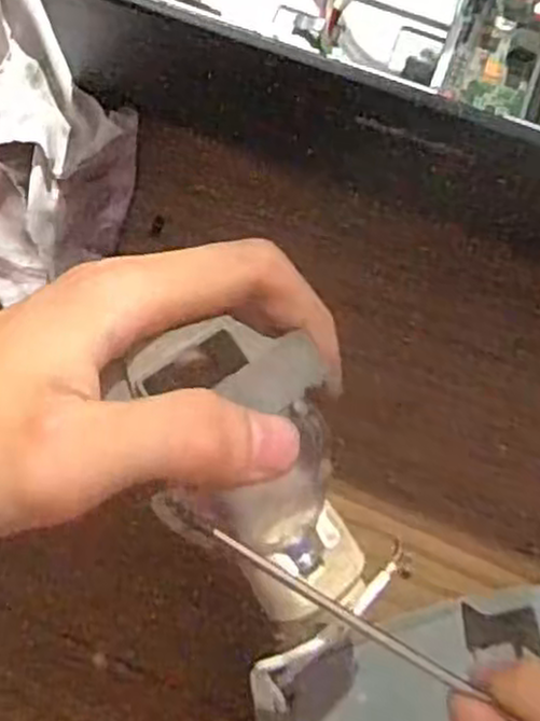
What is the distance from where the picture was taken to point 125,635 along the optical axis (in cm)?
29.1

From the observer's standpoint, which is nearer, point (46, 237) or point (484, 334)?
point (46, 237)

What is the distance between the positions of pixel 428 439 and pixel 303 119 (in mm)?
117

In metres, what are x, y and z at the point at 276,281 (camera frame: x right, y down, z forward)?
(0.001, -0.022, 0.225)

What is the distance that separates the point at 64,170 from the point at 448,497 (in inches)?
6.71

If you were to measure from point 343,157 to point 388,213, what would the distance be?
25 mm

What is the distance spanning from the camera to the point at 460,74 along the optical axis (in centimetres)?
28.2

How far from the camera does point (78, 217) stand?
0.888 feet

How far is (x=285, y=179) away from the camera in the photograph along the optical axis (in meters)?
0.29

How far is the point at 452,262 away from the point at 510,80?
66 mm

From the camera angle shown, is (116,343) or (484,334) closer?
(116,343)

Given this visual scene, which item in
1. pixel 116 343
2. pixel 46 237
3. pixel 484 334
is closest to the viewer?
pixel 116 343

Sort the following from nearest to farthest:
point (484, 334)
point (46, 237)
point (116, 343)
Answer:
1. point (116, 343)
2. point (46, 237)
3. point (484, 334)

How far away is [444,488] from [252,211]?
0.369ft

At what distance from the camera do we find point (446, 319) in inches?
11.62

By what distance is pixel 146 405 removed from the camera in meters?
0.19

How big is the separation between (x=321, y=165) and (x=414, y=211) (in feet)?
0.11

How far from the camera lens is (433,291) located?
0.29m

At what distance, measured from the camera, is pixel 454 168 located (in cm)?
28.1

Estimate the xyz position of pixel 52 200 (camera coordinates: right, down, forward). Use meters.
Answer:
(-0.074, -0.054, 0.267)

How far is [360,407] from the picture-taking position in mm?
298

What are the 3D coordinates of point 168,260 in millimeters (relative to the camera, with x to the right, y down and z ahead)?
(-27, -27, 215)
